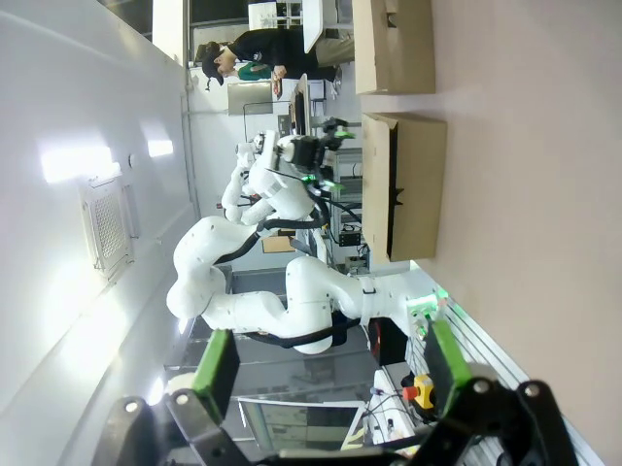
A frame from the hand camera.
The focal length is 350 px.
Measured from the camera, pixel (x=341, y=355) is 496 cm away.
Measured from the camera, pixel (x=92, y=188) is 242 cm away.
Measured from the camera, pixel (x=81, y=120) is 222 cm away.
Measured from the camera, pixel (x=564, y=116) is 26 cm away.
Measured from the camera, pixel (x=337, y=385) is 451 cm away.
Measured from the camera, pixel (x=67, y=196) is 207 cm away.
